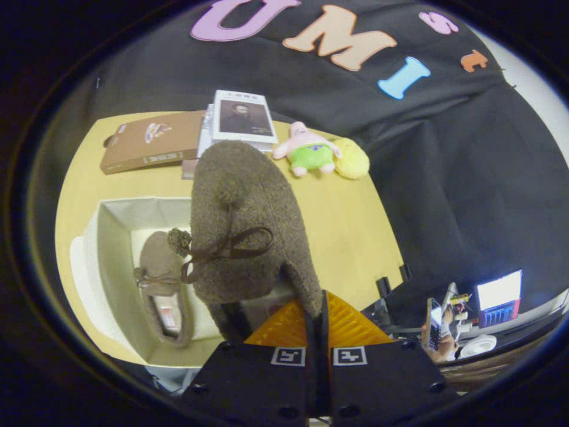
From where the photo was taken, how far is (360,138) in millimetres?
984

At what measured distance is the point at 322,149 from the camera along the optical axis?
55.1 centimetres

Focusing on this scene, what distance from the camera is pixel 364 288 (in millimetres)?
525

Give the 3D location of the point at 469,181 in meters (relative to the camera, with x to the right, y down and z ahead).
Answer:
(1.006, -0.227, 0.702)

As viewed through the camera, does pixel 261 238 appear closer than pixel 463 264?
Yes

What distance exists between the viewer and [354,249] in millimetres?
578

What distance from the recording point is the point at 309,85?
63.0 cm

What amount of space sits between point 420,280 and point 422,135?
111.9 cm

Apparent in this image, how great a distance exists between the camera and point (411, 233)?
1.043m

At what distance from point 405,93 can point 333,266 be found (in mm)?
982

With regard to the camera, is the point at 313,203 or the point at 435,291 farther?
the point at 435,291

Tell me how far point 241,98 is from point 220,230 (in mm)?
600

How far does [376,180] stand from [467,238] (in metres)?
0.759

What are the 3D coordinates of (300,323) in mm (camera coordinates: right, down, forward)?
(6, 72, 95)

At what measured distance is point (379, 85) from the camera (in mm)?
615

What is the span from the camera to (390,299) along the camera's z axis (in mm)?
1235

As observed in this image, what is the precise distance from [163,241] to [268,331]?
315mm

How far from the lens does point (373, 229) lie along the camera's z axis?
0.659 m

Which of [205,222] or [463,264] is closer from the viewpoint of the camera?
[205,222]

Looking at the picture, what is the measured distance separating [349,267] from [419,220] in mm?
789

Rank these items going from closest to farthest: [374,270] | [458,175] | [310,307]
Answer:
1. [310,307]
2. [374,270]
3. [458,175]

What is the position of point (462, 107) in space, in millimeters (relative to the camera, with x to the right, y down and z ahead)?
(1027, -801, 619)

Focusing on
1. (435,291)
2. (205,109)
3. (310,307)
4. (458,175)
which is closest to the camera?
(310,307)
